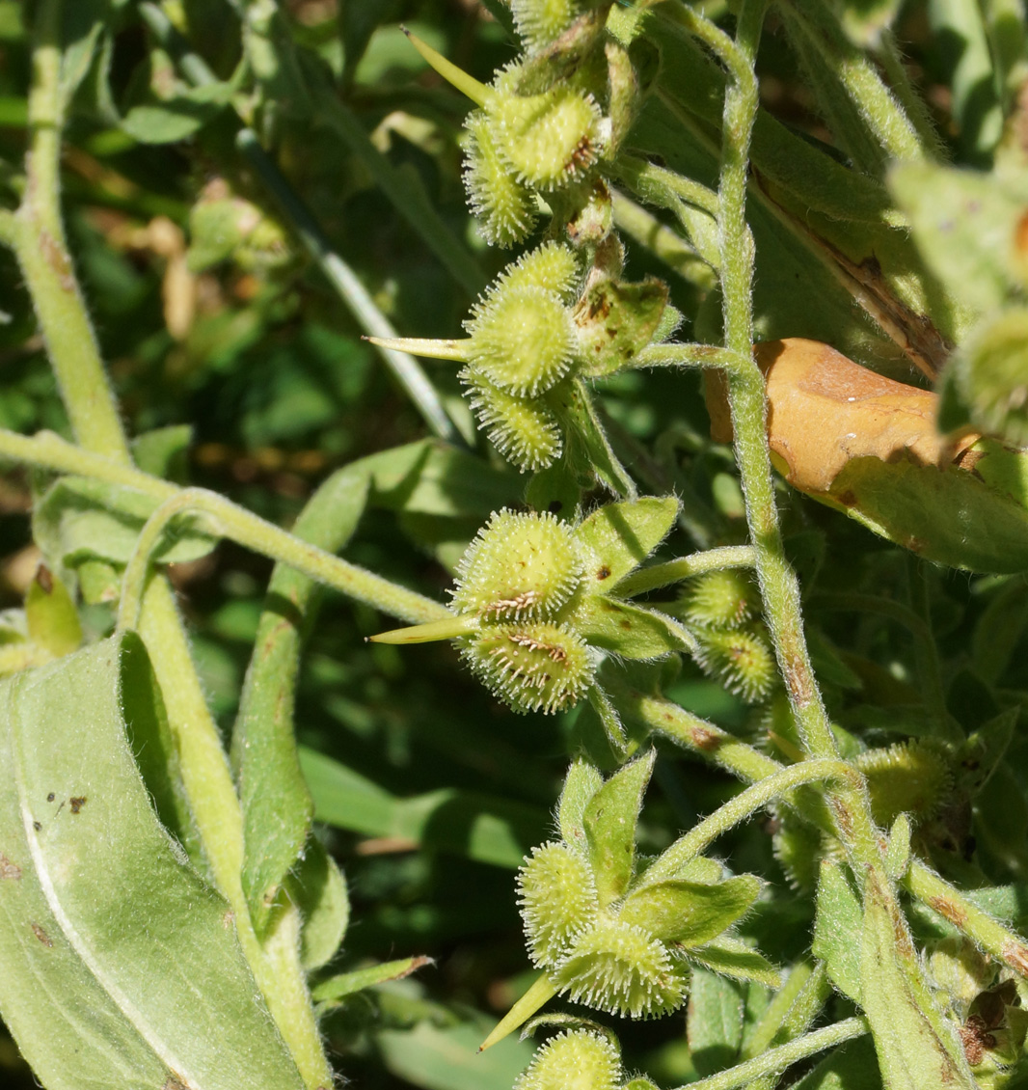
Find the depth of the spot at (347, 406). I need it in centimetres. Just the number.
15.8

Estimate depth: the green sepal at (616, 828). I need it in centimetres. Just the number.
8.5

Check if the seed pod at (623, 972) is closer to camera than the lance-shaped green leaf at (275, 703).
yes

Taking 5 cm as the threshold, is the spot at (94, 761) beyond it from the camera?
yes

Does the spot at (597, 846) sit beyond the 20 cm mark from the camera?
no

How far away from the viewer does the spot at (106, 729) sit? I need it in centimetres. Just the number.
9.8

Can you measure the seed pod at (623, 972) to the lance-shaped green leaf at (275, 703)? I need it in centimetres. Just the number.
3.3

